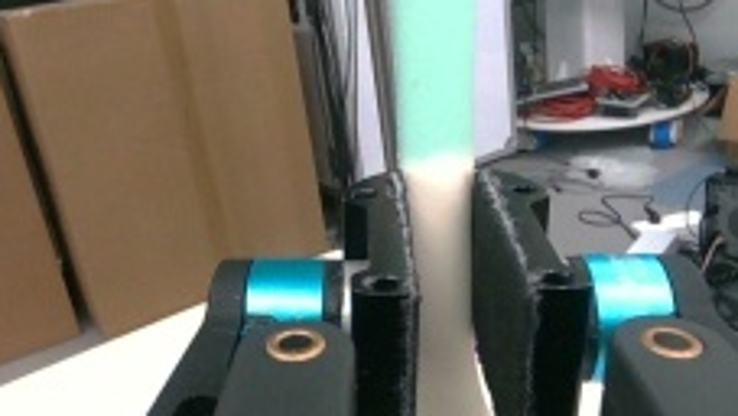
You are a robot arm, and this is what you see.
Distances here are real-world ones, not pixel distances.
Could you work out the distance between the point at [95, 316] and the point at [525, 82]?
2.04 m
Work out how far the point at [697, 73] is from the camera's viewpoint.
2.98 m
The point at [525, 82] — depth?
3.13 m
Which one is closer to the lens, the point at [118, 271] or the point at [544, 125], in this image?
the point at [118, 271]
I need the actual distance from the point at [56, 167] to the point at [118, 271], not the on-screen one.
0.34 m
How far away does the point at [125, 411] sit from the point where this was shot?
0.57 m
